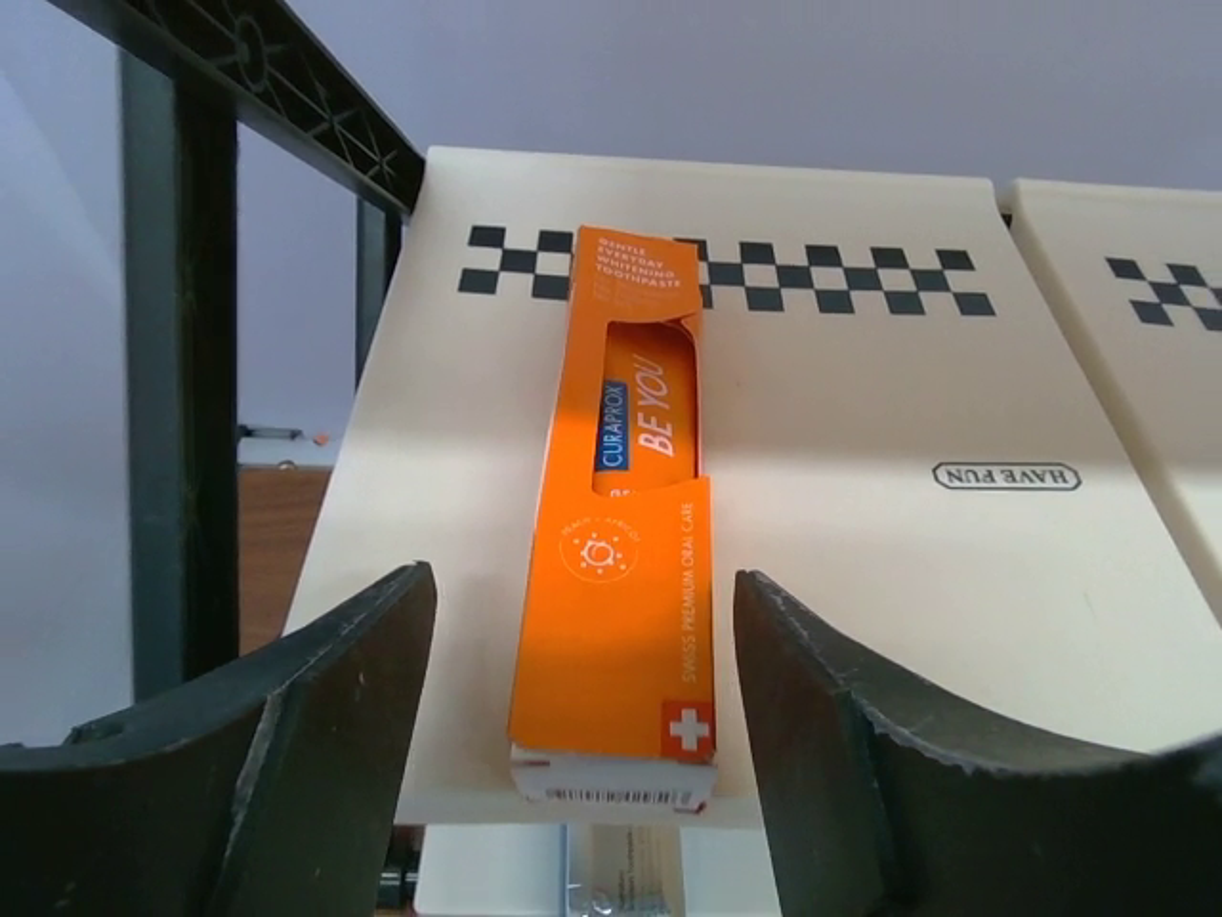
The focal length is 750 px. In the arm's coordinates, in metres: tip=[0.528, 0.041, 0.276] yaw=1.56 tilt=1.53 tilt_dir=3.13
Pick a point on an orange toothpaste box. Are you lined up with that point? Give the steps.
Orange toothpaste box: pixel (613, 717)
Going straight down, the gripper lands at: (582, 587)
Error right in the image: about 0.006 m
Error up in the image: about -0.028 m
Image right, in the arm's axes = (cos(yaw), sin(yaw)) = (cos(1.56), sin(1.56)) = (0.011, 1.000)
Image up, in the arm's axes = (-sin(yaw), cos(yaw)) = (-1.000, 0.011)
Move = error right * image right + error up * image up = 0.006 * (0.011, 1.000) + (-0.028) * (-1.000, 0.011) = (0.028, 0.006) m
New position = tip + move = (0.528, 0.041) + (0.028, 0.006) = (0.556, 0.047) m
Distance to move = sqrt(0.028^2 + 0.006^2) = 0.029 m
Lined up (within 0.02 m)? 0.029 >= 0.02, so no
